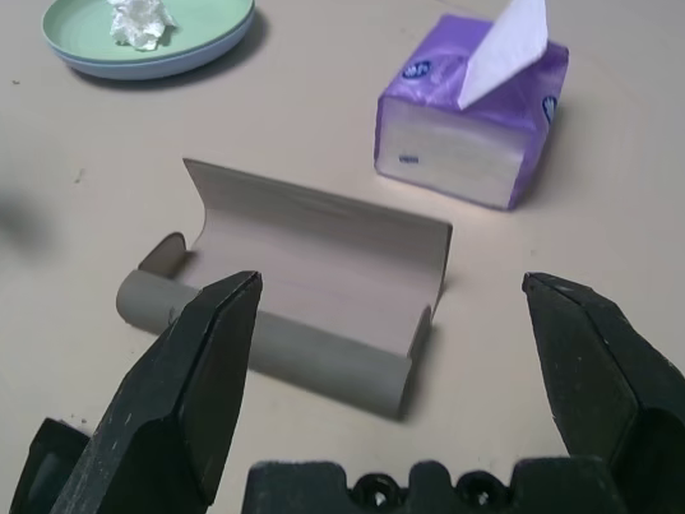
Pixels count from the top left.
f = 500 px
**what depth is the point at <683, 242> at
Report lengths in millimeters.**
Depth: 295 mm.

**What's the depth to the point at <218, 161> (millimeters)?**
The point at <218, 161> sits about 354 mm away.

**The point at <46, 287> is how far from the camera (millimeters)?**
Around 283 mm.

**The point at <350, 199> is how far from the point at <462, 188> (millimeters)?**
96 mm

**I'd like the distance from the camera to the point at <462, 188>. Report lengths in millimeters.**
I'd say 317 mm.

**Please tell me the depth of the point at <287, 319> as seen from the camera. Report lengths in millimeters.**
Estimated at 243 mm.

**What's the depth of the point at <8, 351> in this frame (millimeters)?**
Roughly 257 mm.

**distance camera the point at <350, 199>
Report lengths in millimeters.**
About 256 mm.

